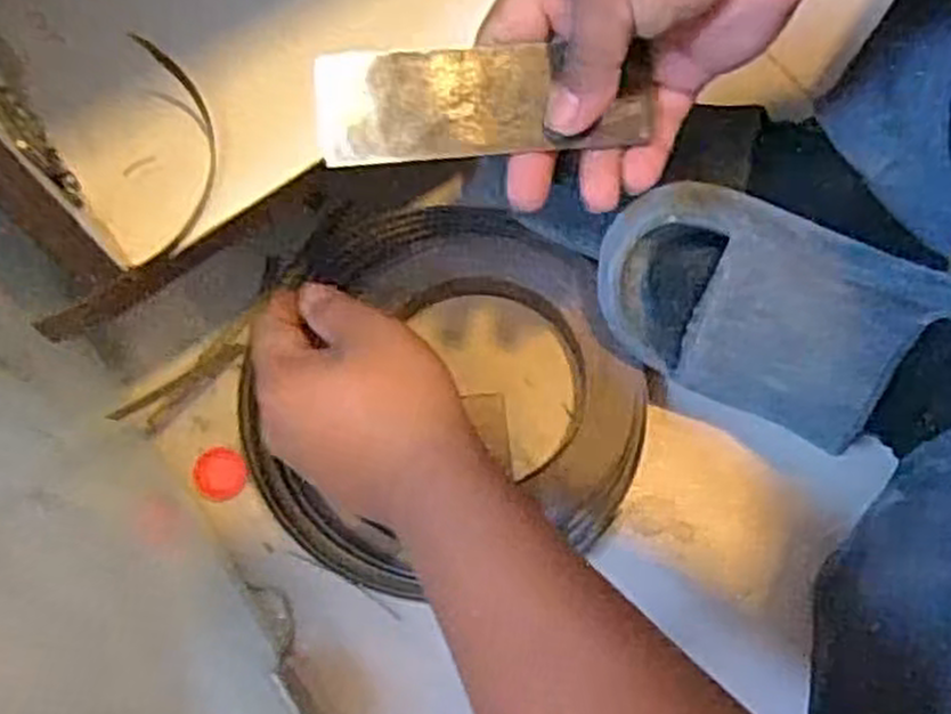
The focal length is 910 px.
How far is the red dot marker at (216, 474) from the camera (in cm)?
53.5
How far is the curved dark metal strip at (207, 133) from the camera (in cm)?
43.6
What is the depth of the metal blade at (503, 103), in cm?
36.4
